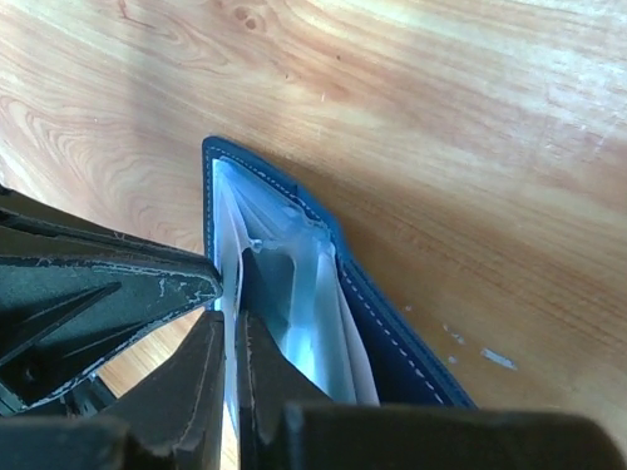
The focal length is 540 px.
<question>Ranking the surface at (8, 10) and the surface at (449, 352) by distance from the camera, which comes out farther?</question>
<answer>the surface at (8, 10)</answer>
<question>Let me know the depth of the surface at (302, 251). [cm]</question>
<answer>approx. 16cm</answer>
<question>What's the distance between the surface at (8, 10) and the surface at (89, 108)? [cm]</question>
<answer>approx. 10cm</answer>
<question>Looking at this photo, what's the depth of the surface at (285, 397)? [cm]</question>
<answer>approx. 8cm</answer>
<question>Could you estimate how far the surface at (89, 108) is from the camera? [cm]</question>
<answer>approx. 25cm</answer>
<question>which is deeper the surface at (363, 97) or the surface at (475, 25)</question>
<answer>the surface at (363, 97)</answer>
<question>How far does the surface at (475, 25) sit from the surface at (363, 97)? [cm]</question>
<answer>approx. 3cm</answer>
